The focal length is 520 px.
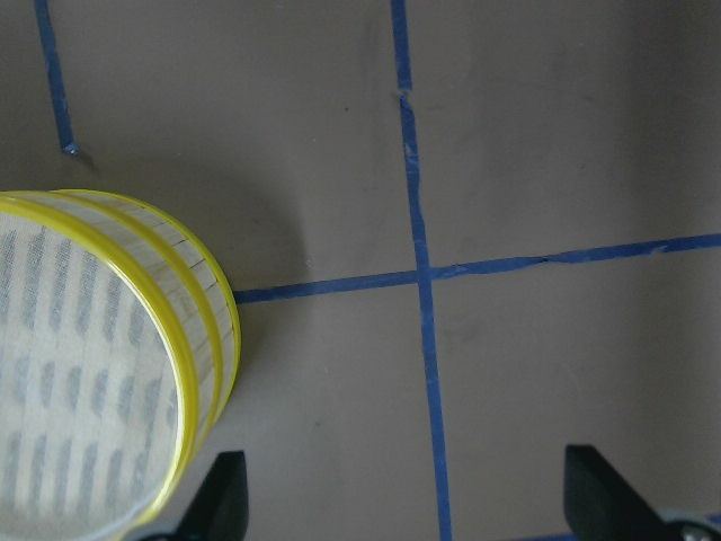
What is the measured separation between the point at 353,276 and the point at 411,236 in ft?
0.173

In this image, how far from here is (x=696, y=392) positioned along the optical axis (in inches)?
16.21

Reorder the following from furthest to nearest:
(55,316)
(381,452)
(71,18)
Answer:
(381,452), (71,18), (55,316)

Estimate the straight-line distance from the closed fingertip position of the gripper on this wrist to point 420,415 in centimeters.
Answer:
25.9

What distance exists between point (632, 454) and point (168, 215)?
406 millimetres

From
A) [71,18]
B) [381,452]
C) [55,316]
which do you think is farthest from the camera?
[381,452]

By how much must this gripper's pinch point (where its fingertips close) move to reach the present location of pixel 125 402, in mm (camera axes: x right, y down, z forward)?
(-151, 19, 145)

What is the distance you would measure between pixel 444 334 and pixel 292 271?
0.409 feet

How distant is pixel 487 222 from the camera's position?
1.258ft

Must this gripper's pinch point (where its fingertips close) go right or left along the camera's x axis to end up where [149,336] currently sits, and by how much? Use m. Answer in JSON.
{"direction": "left", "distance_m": 0.134}

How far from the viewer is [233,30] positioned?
358 mm

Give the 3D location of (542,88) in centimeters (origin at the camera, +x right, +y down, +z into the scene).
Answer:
(12.7, -12.9, 36.8)

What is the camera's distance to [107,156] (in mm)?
371

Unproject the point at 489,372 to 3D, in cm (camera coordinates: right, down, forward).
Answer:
(9.9, 7.8, 40.6)

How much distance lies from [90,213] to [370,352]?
0.214 meters

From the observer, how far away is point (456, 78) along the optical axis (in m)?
0.366

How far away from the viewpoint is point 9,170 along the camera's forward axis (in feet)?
1.219

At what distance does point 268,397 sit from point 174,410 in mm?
112

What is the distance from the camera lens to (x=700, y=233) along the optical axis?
1.270ft

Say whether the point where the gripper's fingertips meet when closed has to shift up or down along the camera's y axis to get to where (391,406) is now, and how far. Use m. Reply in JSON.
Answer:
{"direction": "down", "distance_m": 0.047}

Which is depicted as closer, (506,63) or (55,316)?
(55,316)

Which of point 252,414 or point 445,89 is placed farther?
point 252,414

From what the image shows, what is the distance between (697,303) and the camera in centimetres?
39.7

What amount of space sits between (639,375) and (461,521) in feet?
0.605

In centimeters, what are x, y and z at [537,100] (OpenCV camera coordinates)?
(12.4, -12.1, 36.9)

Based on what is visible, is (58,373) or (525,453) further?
(525,453)

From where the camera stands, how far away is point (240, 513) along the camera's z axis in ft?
0.458
